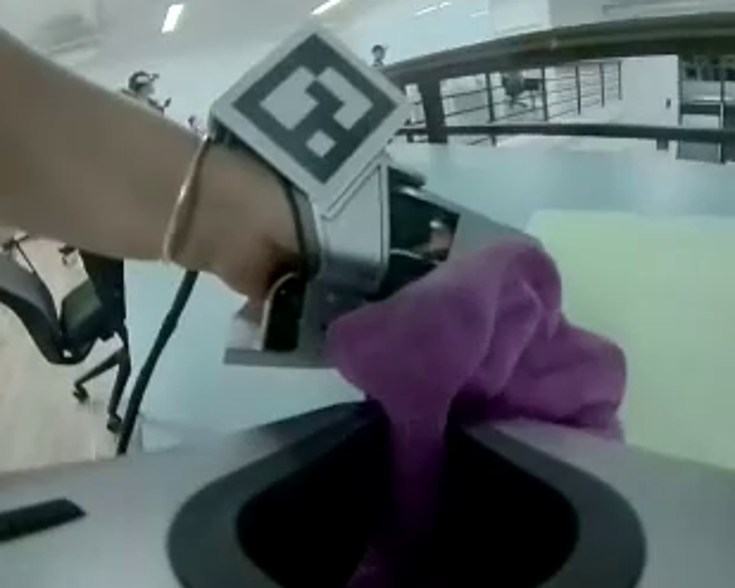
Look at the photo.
real distance the point at (327, 451) to the point at (543, 370)	6.8 cm
range to the point at (177, 151)	13.7 cm
camera depth of the point at (503, 391)	10.4 cm
